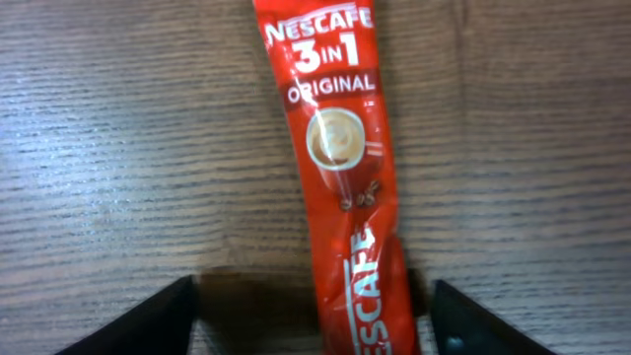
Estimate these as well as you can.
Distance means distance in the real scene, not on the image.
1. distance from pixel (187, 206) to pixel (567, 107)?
12.3cm.
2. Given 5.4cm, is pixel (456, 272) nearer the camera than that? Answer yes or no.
No.
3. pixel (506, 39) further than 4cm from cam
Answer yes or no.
Yes.
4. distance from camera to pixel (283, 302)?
9.8cm.
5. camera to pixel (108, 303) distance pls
9.7cm.
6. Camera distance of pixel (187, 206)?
9.8cm.
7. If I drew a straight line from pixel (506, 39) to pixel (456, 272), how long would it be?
7.5cm.
